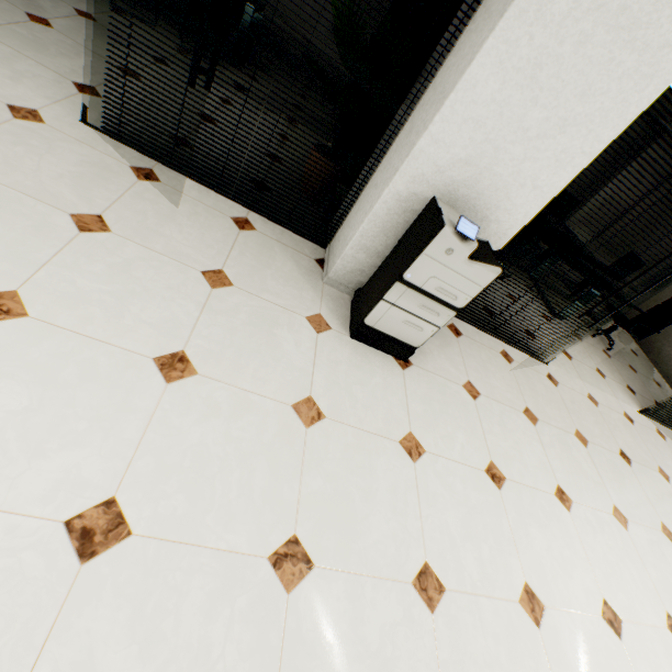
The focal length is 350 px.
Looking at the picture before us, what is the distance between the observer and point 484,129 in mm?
2076

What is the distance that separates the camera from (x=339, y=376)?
7.65 feet

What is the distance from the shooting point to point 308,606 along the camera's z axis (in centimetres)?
142

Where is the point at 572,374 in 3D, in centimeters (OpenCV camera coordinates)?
(303, 50, 446)

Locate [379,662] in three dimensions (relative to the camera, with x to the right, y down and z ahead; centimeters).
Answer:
(18, 134, 143)

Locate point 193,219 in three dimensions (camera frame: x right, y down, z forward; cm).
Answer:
(-103, -85, 257)

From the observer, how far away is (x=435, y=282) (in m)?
2.28

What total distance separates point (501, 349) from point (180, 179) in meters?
3.50

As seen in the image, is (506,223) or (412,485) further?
(506,223)

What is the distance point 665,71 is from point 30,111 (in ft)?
12.6

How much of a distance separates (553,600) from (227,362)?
2.39 metres

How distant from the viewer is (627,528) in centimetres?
294

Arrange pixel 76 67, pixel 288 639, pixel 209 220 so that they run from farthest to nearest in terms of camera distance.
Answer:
pixel 76 67, pixel 209 220, pixel 288 639

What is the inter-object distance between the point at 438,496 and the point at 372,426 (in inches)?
22.5

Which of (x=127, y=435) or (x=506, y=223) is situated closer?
(x=127, y=435)

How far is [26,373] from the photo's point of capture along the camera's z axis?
1.44 meters

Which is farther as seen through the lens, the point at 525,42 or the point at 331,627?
the point at 525,42

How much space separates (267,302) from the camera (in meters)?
2.42

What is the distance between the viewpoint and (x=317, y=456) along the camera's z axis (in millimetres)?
1875

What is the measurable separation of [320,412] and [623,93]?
2452 millimetres

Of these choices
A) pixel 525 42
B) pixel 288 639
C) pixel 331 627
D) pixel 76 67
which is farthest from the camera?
pixel 76 67

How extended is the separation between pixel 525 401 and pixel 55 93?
15.4 ft

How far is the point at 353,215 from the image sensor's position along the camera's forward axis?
2.88m
